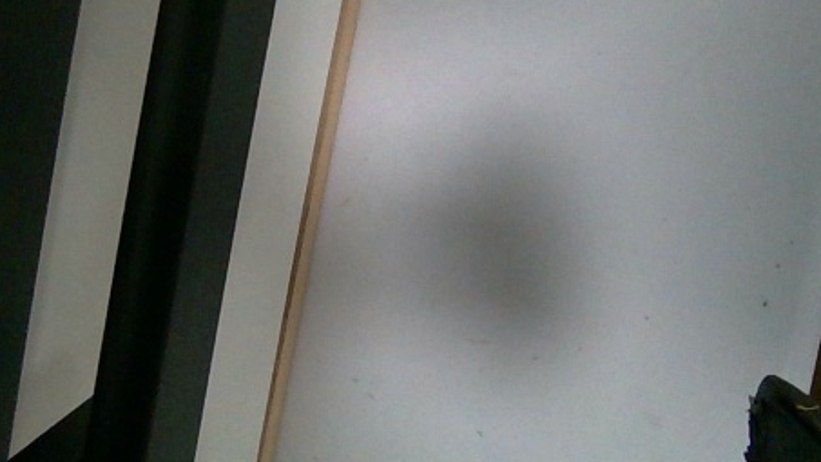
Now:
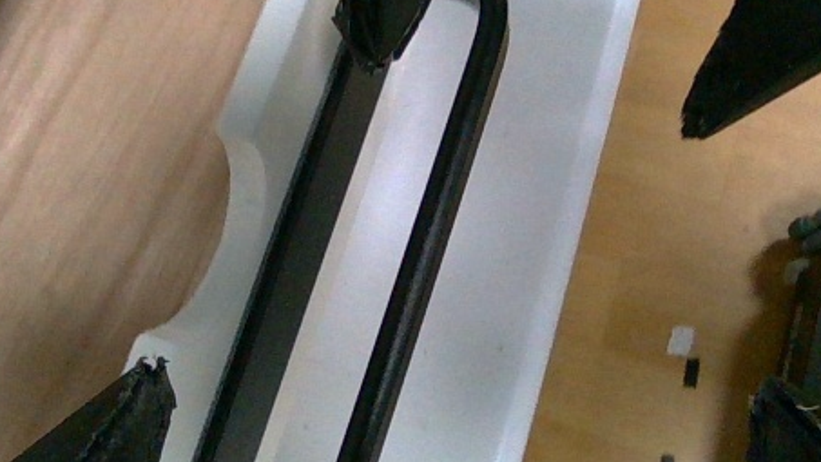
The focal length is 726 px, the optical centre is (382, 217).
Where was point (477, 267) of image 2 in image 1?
[716, 186]
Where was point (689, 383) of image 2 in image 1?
hidden
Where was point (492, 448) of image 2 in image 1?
hidden
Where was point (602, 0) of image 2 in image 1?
out of view
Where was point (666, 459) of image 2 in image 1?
hidden
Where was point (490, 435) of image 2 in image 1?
hidden
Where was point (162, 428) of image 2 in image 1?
on the gripper
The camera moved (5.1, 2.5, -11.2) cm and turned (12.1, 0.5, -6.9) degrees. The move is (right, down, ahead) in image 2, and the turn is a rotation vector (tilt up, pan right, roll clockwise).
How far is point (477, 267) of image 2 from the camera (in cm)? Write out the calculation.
Match in image 1: (716, 186)
Lens distortion: small
Without the rotation = (716, 186) rotated by (-12.1, -0.5, 6.9) degrees = (707, 381)
Parallax in x = 707 − 477 = 230 px
Pixels from centre = 707 − 382 = 325 px
Depth = (focal length × move right − pixels from centre × move ahead) ÷ parallax = (726 × 5.1 − 325 × (-11.2)) ÷ 230 = (3702.6 − (-3640)) ÷ 230 = 7342.6 ÷ 230 = 31.9 cm
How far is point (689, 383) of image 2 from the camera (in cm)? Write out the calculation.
Match in image 1: hidden, so can't triangulate
Estimated depth ≈ 95.9 cm
